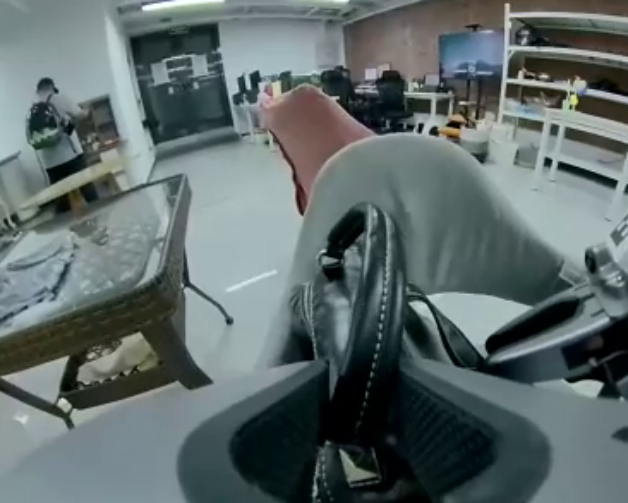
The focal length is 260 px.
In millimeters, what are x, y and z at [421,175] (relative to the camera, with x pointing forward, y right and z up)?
(344, 154, 110)

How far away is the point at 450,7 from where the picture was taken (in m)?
2.688

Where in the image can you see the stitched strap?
[378,289]

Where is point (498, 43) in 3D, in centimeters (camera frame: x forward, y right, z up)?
(224.4, 231.0, 271.9)

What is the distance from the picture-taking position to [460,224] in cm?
35.6

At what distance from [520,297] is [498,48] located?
12.752 ft

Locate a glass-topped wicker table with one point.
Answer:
[66, 292]

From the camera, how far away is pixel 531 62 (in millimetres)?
2026

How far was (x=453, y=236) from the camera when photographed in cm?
36.6

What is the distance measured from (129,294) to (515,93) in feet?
12.963

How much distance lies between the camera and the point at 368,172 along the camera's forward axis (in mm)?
336

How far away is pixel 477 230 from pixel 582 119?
2.369m

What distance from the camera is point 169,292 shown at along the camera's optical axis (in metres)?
0.369

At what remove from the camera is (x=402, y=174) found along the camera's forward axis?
34.5cm

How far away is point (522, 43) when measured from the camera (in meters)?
1.871

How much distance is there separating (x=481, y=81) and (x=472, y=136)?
3.932 ft
